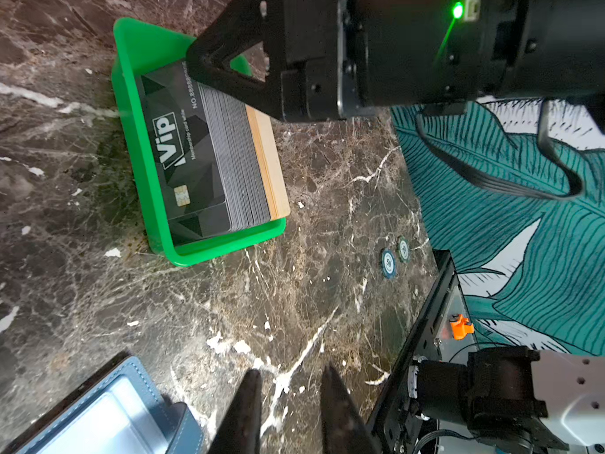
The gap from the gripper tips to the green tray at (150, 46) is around 0.185 m.
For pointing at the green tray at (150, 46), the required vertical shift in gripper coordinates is up.
